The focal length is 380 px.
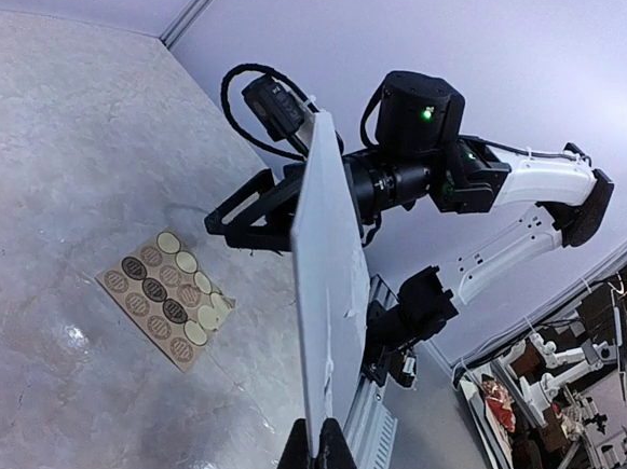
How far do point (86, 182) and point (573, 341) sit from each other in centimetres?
142.9

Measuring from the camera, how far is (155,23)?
2.344 ft

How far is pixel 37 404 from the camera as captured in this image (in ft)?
0.61

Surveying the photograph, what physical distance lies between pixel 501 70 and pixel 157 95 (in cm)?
62.8

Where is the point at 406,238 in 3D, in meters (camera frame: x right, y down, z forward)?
(0.192, 0.008, 0.774)

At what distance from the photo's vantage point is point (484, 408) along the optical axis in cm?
74.2

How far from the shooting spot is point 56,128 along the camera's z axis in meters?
0.35

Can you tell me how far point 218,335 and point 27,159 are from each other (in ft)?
0.86

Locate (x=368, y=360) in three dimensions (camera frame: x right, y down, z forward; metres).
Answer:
(0.081, 0.184, 0.533)

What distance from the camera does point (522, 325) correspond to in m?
0.72

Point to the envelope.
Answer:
(324, 286)

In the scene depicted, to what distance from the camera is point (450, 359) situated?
2.635 ft

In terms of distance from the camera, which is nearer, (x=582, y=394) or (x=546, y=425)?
(x=546, y=425)

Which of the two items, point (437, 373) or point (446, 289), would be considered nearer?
point (446, 289)

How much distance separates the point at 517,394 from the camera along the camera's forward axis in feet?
3.67

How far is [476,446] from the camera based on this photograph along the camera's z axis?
0.65 m

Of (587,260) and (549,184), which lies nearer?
(549,184)

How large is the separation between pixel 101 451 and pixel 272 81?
30.6cm
